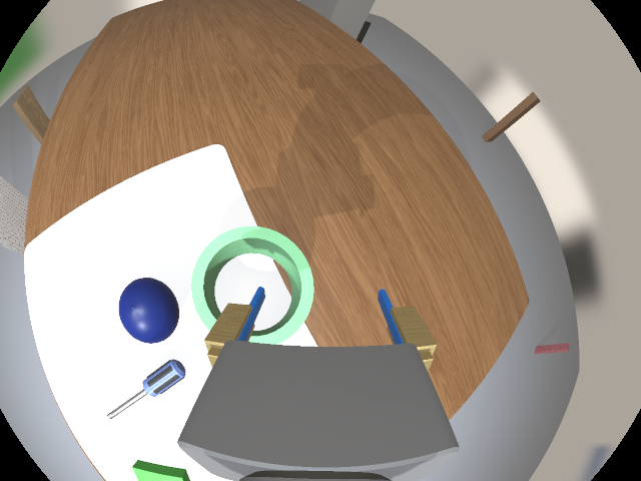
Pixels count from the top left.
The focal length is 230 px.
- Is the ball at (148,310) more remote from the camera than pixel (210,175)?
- No
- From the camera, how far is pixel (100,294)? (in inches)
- Seen from the camera, pixel (100,294) lies at a depth of 6.0 inches.
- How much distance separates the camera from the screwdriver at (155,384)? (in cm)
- The screwdriver at (155,384) appears at a camera distance of 13.2 centimetres.
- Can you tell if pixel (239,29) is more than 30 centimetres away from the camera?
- Yes
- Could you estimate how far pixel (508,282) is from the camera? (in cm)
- The estimated depth of pixel (508,282) from the camera is 32.7 centimetres.
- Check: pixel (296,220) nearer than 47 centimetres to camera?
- Yes
